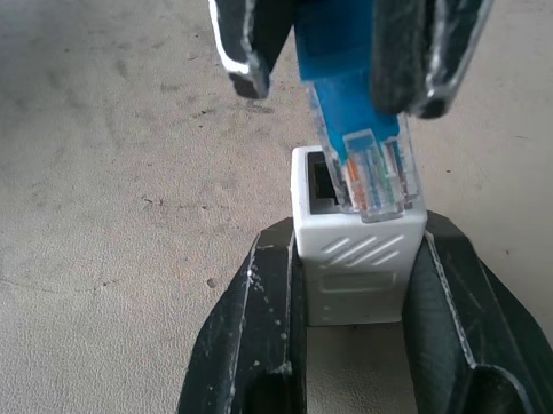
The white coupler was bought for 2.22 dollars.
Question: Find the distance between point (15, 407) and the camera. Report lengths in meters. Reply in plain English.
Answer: Depth: 0.086 metres.

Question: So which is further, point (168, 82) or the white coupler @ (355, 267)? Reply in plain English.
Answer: Point (168, 82) is deeper.

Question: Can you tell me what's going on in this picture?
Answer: Black gripper fingers hold a blue cable with a clear plastic plug just above a white coupler, which is held between another pair of black jaws over a pale, scuffed surface.

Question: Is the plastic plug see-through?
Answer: Yes, it's clear.

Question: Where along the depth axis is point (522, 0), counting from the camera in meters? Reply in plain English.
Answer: About 0.154 metres from the camera.

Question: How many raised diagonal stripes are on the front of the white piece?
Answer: Three

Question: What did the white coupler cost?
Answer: The white coupler cost 2.22 dollars.

